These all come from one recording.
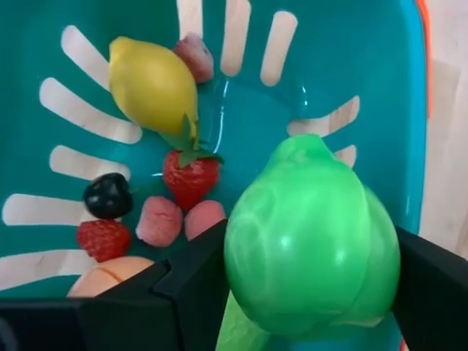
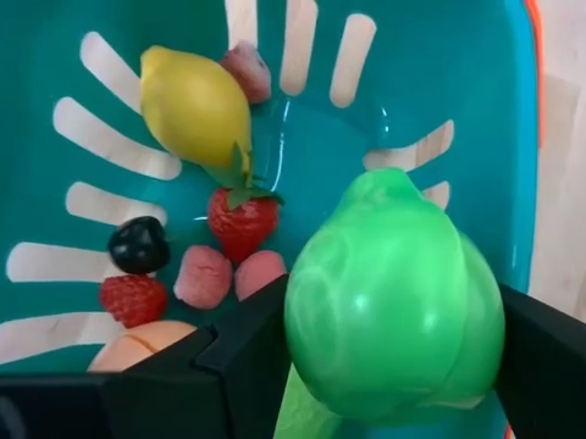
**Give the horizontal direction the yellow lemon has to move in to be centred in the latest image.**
right

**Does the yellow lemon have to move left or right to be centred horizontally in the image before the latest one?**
right

